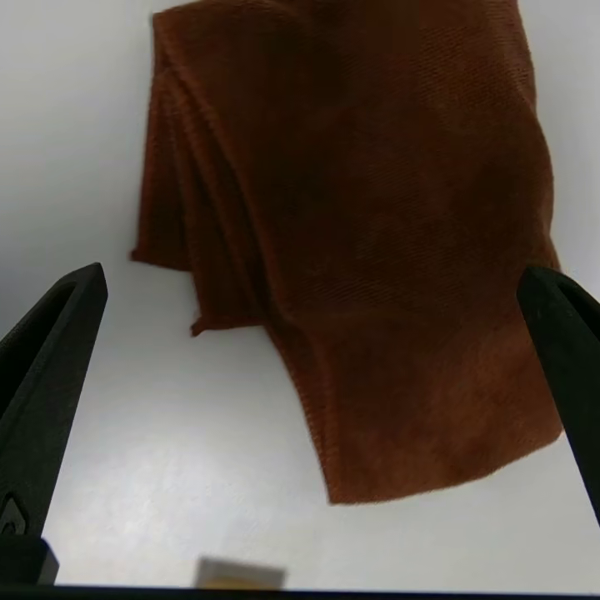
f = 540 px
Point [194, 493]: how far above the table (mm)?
0
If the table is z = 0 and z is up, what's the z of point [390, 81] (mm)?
31
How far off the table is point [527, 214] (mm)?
39
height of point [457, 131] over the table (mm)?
35
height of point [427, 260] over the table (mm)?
31
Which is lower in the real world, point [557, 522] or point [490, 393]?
point [557, 522]
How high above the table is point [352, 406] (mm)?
20
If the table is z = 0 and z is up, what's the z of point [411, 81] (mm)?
33
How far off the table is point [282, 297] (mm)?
18
